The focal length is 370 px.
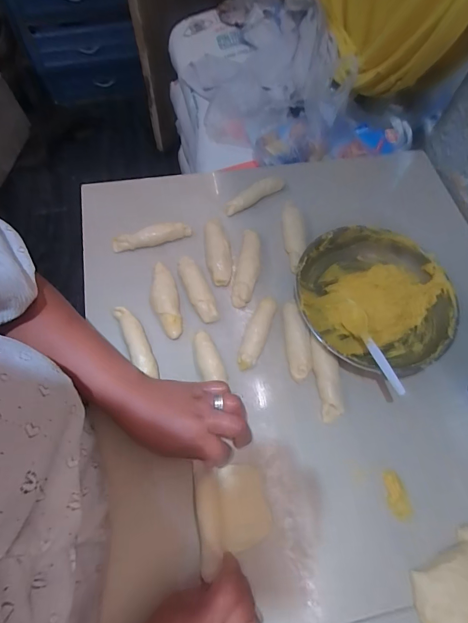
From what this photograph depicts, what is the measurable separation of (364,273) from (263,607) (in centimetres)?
39.5

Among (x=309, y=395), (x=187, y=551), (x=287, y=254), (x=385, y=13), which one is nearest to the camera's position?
(x=187, y=551)

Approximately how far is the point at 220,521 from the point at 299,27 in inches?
34.64

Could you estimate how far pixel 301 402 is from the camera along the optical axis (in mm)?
449

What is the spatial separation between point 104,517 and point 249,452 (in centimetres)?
16.2

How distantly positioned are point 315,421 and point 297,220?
0.932 feet

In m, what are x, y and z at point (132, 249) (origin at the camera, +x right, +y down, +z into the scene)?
(-0.146, -0.091, 0.520)

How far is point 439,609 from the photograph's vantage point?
0.36 m

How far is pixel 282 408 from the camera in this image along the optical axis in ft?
1.47

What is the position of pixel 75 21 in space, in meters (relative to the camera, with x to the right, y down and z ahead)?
(-0.725, -1.330, 1.592)

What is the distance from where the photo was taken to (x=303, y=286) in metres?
0.50

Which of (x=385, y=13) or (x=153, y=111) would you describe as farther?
(x=153, y=111)

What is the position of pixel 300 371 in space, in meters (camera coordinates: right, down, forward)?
(0.082, 0.073, 0.459)

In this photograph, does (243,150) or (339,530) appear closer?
(339,530)

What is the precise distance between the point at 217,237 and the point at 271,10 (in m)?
0.65

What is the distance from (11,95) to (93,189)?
5.707 feet

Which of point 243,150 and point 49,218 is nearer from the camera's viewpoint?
point 243,150

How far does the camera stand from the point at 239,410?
14.75 inches

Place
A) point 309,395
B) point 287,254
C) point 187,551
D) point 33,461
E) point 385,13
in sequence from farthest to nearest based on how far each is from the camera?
point 385,13 → point 287,254 → point 309,395 → point 187,551 → point 33,461

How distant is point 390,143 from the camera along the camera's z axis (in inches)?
25.74

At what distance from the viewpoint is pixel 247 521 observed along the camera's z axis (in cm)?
39.5

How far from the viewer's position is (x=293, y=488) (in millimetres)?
412

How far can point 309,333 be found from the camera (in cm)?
46.8
